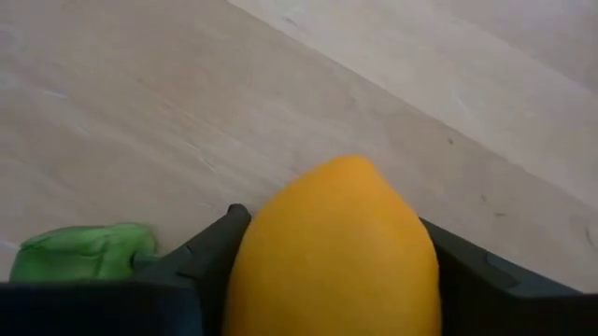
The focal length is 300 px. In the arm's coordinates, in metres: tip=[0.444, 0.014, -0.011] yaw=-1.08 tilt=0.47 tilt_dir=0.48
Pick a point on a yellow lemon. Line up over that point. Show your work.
Yellow lemon: pixel (333, 252)
Going straight down, the gripper lands at: (330, 221)
Error right in the picture ≈ -0.003 m
Error up in the picture ≈ -0.004 m
Picture right, in the arm's axes = (cos(yaw), sin(yaw)) = (cos(-1.08), sin(-1.08)) = (0.471, -0.882)
Picture up, in the arm's axes = (-sin(yaw), cos(yaw)) = (0.882, 0.471)
Move = error right × picture right + error up × picture up = -0.003 × (0.471, -0.882) + (-0.004) × (0.882, 0.471) = (-0.005, 0.001) m
Goal = tip + move = (0.444, 0.014) + (-0.005, 0.001) = (0.439, 0.015) m
Length of the move = √((-0.005)² + 0.001²) = 0.005 m
Lined up already (within 0.02 m)? 0.005 < 0.02, so yes
